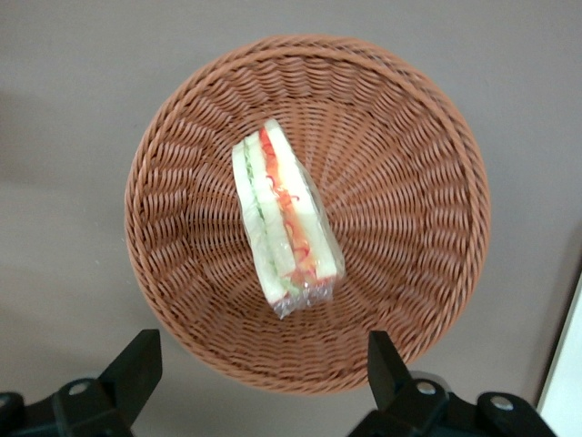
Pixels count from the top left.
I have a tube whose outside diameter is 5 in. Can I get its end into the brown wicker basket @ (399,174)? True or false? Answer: True
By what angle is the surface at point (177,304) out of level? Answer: 60°
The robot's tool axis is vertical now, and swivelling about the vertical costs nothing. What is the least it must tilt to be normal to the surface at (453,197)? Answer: 64°
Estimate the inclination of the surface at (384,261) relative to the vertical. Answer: 87°
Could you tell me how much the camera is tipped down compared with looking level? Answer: 81°
